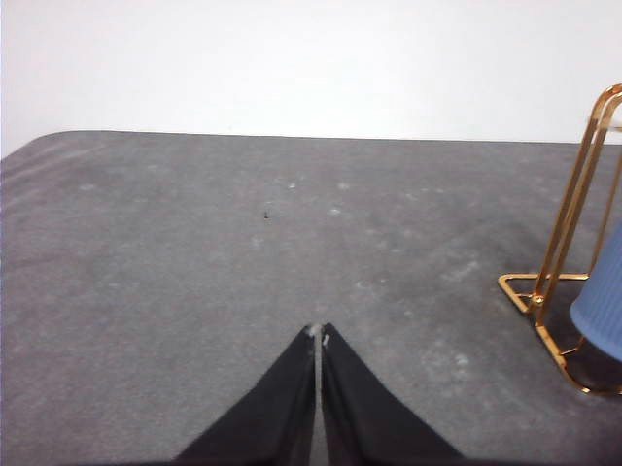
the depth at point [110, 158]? About 59.7cm
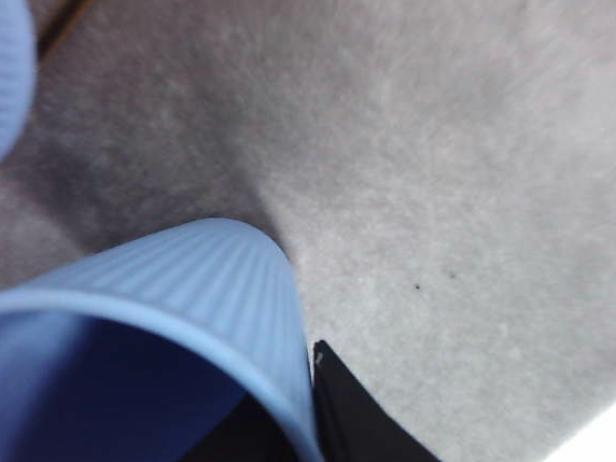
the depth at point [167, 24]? About 16.6cm
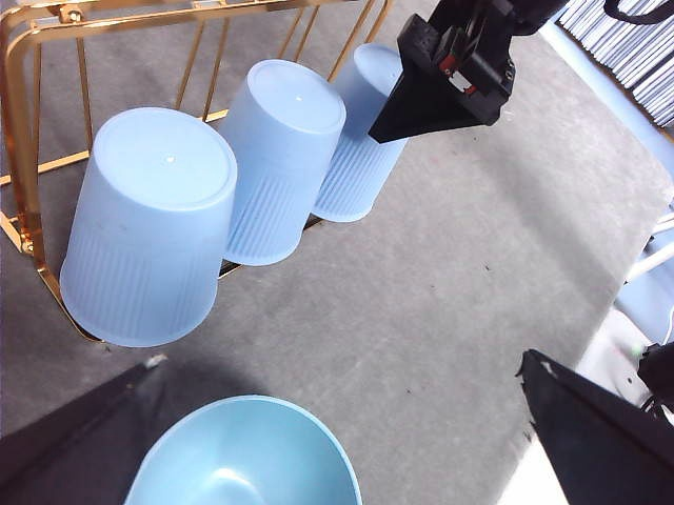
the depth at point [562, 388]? About 10.0cm
